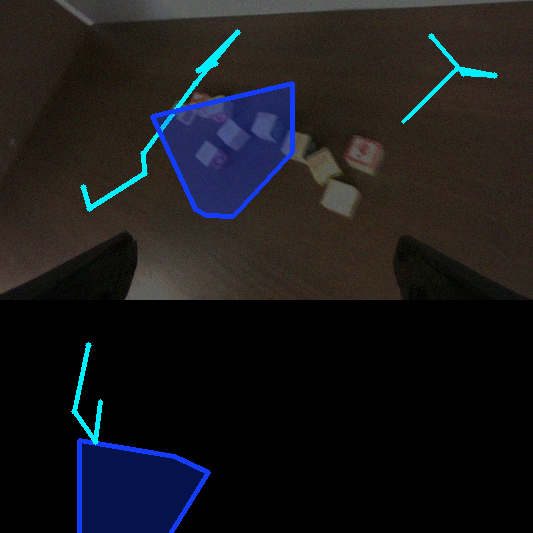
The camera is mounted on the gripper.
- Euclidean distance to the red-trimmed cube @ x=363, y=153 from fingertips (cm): 22.8
